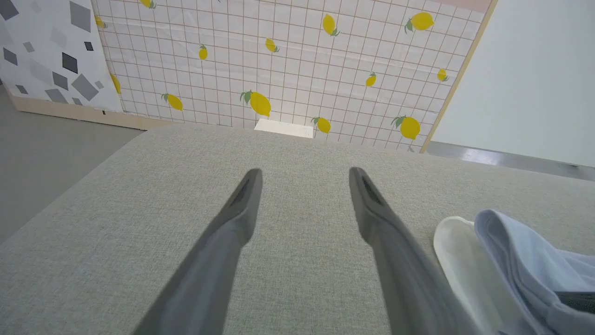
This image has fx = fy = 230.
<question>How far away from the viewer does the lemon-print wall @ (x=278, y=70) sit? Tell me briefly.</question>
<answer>That's 79.8cm.</answer>
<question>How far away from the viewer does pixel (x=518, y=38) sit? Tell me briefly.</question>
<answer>That's 81.3cm.</answer>
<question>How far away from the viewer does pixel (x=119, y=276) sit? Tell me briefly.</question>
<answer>That's 17.0cm.</answer>
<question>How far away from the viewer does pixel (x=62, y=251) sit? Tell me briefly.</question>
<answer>That's 18.2cm.</answer>
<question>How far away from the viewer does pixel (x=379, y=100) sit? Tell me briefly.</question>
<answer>That's 83.4cm.</answer>
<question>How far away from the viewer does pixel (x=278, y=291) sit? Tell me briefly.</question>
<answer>That's 17.5cm.</answer>
